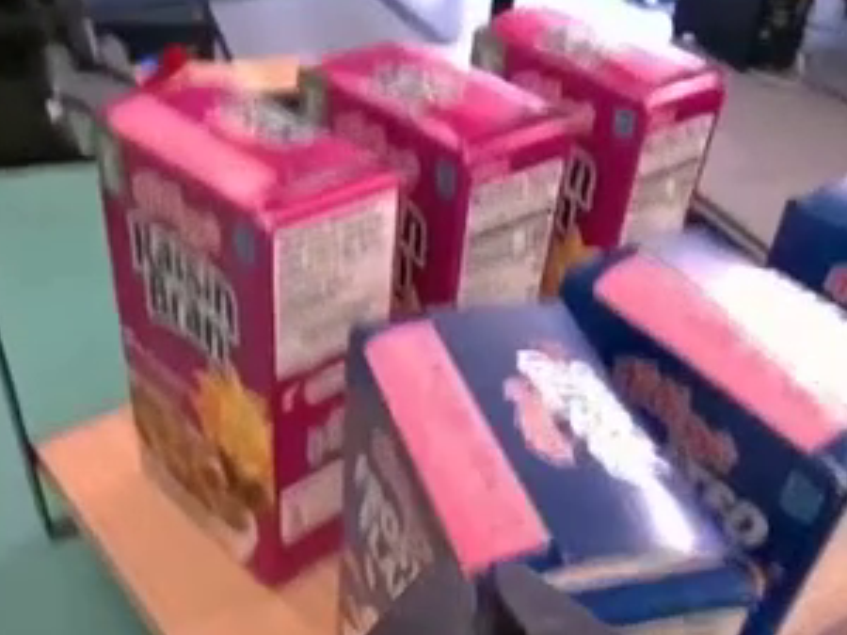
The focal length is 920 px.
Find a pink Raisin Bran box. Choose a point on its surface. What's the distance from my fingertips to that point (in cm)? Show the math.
Where the fingertips would meet: pixel (502, 614), depth ≈ 10.9 cm
Pink Raisin Bran box: pixel (252, 207), depth ≈ 19.5 cm
Ahead = object depth − fingertip depth = 19.5 − 10.9 = 8.6 cm
Right of the fingertips ≈ -4.4 cm
Down from the fingertips ≈ -7.2 cm
Total distance = √(ahead² + right² + down²) = √(8.6² + (-4.4)² + (-7.2)²) = 12.0 cm
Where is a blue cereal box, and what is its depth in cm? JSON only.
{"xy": [509, 469], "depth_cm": 13.7}
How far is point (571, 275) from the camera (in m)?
0.185
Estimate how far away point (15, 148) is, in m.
0.525
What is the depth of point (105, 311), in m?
0.445
